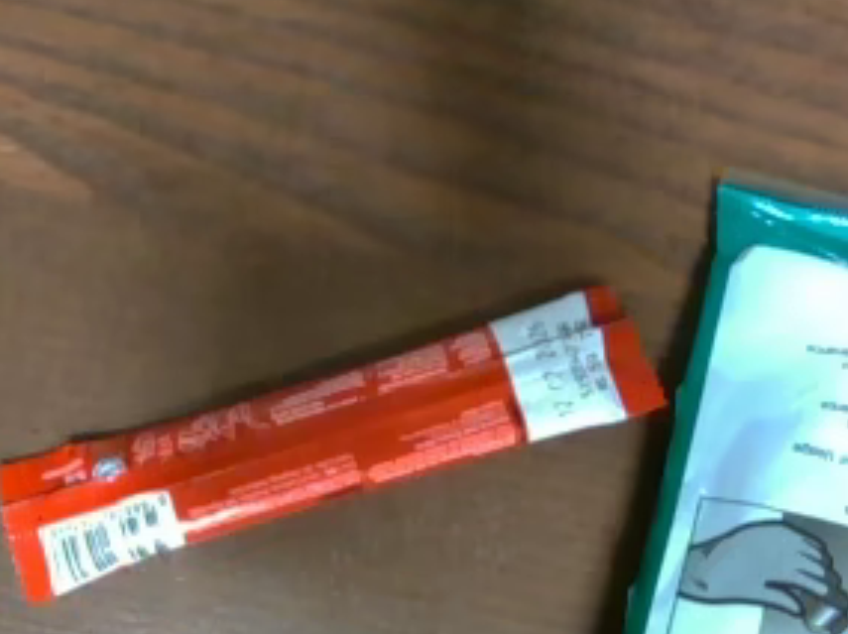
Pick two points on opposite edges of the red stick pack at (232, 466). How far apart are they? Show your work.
True size ≈ 15.8 cm
Endpoints: (6, 537), (637, 340)
Apparent size = √((637 − 6)² + (537 − 340)²) = 661 px
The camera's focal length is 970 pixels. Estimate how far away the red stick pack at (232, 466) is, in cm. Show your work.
Distance from the camera = focal length × true size ÷ apparent size = 970 × 15.8 ÷ 661 = 23.2 cm
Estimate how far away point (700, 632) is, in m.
0.20
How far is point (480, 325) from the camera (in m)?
0.24
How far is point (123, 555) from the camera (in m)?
0.23
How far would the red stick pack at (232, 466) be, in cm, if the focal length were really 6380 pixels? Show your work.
Distance from the camera = focal length × true size ÷ apparent size = 6380 × 15.8 ÷ 661 = 152.5 cm
